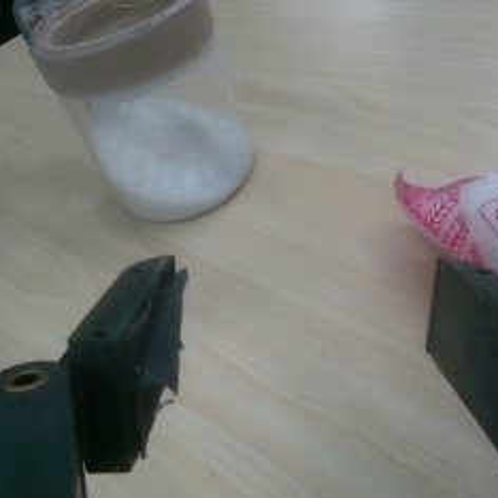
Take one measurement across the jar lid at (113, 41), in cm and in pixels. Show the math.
Real span ≈ 7.5 cm
Edge pixels: (34, 58), (211, 22)
Span in pixels = sqrt((211 - 34)^2 + (58 - 22)^2) = 181 px
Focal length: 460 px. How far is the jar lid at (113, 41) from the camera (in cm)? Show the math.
Depth = focal length * real span / span in pixels = 460 * 7.5 / 181 = 19.1 cm
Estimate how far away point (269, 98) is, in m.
0.306
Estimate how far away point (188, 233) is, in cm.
23.7
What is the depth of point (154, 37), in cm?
17.7
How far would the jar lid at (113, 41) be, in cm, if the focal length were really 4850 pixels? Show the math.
Depth = focal length * real span / span in pixels = 4850 * 7.5 / 181 = 201.0 cm
